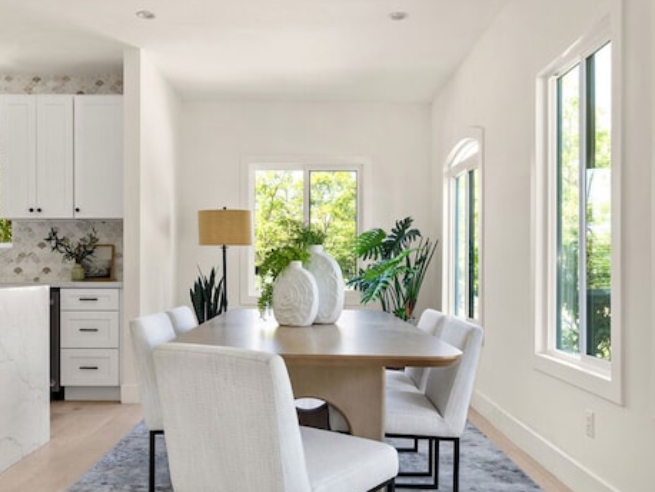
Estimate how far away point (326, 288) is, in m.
2.830
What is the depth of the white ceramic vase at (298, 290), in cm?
266.2
